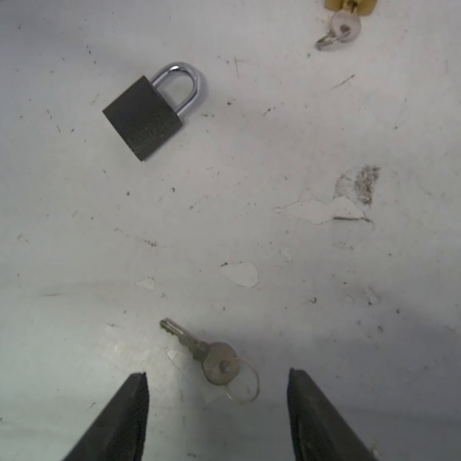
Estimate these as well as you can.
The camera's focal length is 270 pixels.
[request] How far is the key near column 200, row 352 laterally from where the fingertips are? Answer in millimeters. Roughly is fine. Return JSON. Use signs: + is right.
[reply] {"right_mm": -5}
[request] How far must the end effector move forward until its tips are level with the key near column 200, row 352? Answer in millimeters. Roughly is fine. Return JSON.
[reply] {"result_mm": 25}
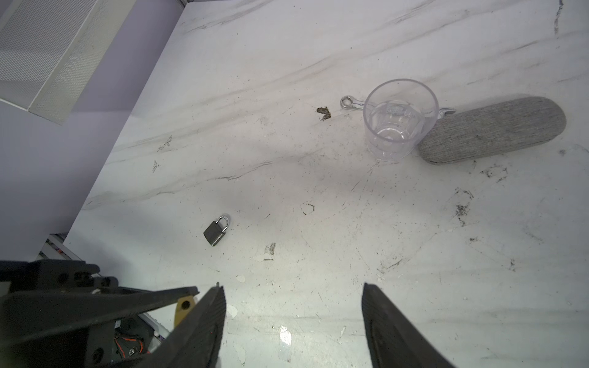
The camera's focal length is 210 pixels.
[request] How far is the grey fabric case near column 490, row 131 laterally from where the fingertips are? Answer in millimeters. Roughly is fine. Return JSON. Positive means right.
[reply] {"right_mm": 260}
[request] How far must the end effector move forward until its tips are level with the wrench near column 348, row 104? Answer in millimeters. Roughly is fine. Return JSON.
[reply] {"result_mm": 327}
